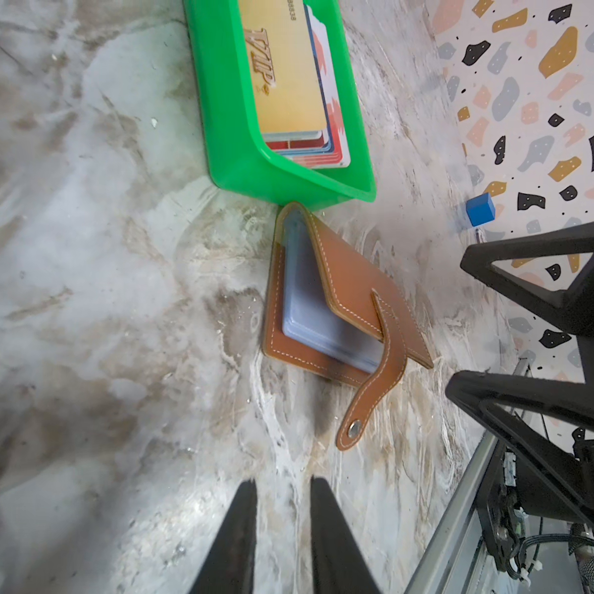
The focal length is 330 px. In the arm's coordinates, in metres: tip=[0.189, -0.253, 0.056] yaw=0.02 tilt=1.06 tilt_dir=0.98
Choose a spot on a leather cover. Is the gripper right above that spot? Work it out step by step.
Leather cover: at (363, 295)
Spot straight below the gripper: (196, 481)
Offset right in the image: about 0.062 m
Offset up in the image: about 0.076 m
Image right, in the arm's axes = (cos(yaw), sin(yaw)) = (cos(0.02), sin(0.02)) = (1.000, 0.020)
Image up, in the arm's axes = (-sin(yaw), cos(yaw)) = (-0.020, 1.000)
Move = offset right * image right + offset up * image up = 0.062 * (1.000, 0.020) + 0.076 * (-0.020, 1.000) = (0.060, 0.077) m
Target = tip + move = (0.189, -0.253) + (0.060, 0.077) = (0.249, -0.176) m
Distance to move = sqrt(0.060^2 + 0.077^2) = 0.098 m
Lined up (within 0.02 m)? 0.098 >= 0.02, so no
